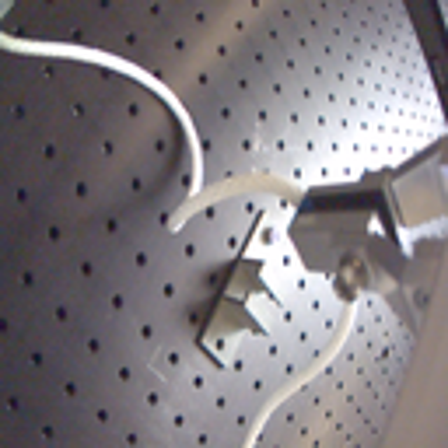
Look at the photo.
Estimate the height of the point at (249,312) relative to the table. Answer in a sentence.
Measured up from the table, the point at (249,312) is at 28 millimeters.

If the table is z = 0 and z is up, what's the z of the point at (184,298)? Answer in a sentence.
Relative to the table, the height of the point at (184,298) is 0 millimeters.

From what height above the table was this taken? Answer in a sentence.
The camera is 211 millimeters above the table.

